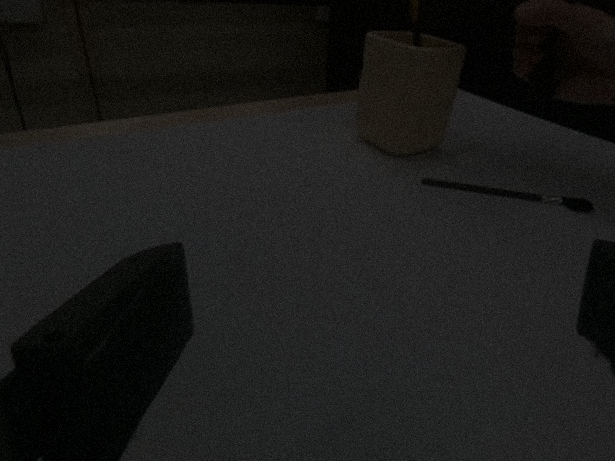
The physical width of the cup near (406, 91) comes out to 10.0 cm.
